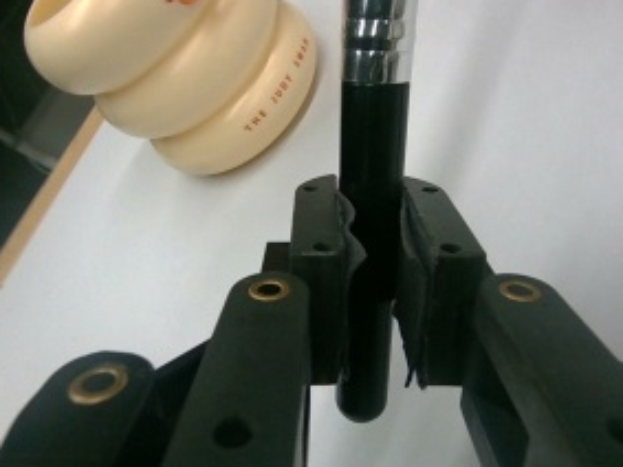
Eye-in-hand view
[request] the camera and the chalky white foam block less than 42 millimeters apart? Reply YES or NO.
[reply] There isn't a chalky white foam block in this view.
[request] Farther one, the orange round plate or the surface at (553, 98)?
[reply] I can't find the orange round plate in this picture.
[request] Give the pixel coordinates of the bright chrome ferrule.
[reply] (377, 58)
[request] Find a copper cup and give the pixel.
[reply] This photo doesn't show any copper cup.
